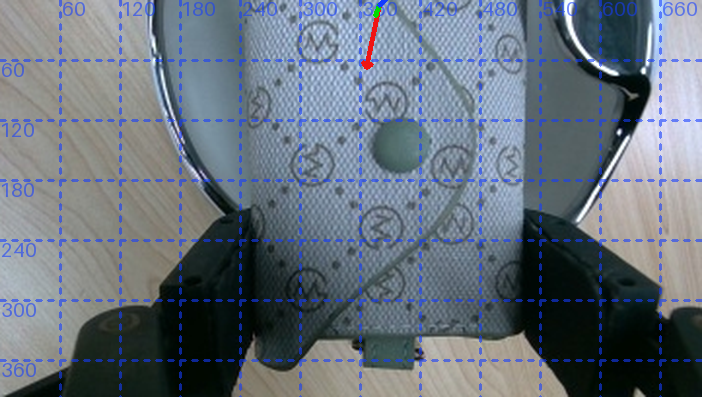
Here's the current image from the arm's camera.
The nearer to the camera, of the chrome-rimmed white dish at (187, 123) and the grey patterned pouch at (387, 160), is the grey patterned pouch.
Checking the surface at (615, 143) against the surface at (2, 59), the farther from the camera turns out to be the surface at (2, 59).
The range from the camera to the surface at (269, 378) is 8.3in.
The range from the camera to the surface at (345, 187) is 3.2in.
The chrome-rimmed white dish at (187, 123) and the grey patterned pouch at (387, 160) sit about 2.4in from each other.
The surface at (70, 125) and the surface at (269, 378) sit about 5.7in from each other.
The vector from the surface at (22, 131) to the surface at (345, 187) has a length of 5.7in.
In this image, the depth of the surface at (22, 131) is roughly 6.2in.
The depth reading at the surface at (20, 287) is 6.6in.
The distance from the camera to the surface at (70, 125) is 6.3in.
